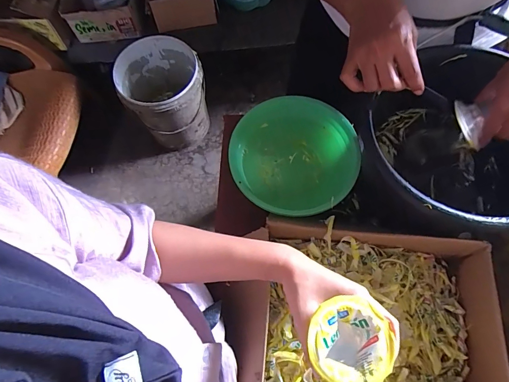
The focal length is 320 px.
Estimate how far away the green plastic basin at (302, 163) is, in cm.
62.2
